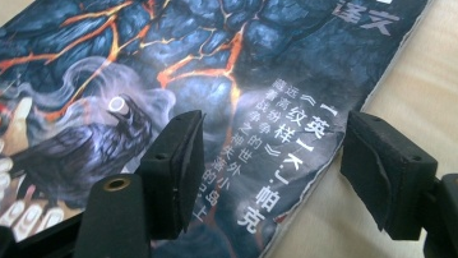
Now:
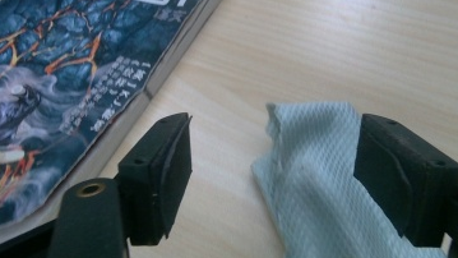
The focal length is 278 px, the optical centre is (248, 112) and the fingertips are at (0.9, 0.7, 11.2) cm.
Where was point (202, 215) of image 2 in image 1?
out of view
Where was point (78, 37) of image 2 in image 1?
[208, 28]
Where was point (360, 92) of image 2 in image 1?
out of view
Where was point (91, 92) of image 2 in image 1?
[233, 141]
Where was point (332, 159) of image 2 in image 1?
out of view
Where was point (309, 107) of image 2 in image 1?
out of view
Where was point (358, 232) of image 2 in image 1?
out of view
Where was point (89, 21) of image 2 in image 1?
[225, 1]
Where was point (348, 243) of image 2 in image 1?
out of view
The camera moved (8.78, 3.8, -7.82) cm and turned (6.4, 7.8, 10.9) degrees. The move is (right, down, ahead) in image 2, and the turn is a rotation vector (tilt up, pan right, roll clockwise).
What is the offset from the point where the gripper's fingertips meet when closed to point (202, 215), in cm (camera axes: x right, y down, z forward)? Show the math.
Same point in image 1: out of view, so can't triangulate
Estimated depth ≈ 14.9 cm
Right of the camera = (x - centre x) * depth / focal length = (202 - 248) * 14.9 / 278 = -2.5 cm
Down from the camera = (y - centre y) * depth / focal length = (215 - 112) * 14.9 / 278 = 5.5 cm
From the fingertips = (right, down, depth) - fingertips = (-2.5, 5.5, 14.9) - (0.9, 0.7, 11.2) = (-3.4, 4.8, 3.7) cm
Between the fingers? no
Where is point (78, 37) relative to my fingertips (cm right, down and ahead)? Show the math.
Same point in image 1: (208, 28)
Lens distortion: small
With the camera's turn undone = (208, 28) rotated by (-6.4, -7.8, -10.9) degrees = (158, 71)
Shift in x = 158 - 78 = 80 px
Pixels from centre = 158 - 248 = -90 px
Depth = (focal length * move right - pixels from centre * move ahead) / shift = (278 * 8.78 - (-90) * (-7.82)) / 80 = (2440.84 - 703.8) / 80 = 1737.04 / 80 = 21.7 cm
Right of the camera = (x - centre x) * depth / focal length = (78 - 248) * 21.7 / 278 = -13.3 cm
Down from the camera = (y - centre y) * depth / focal length = (37 - 112) * 21.7 / 278 = -5.9 cm
From the fingertips = (right, down, depth) - fingertips = (-13.3, -5.9, 21.7) - (0.9, 0.7, 11.2) = (-14.2, -6.6, 10.5) cm
Between the fingers? no
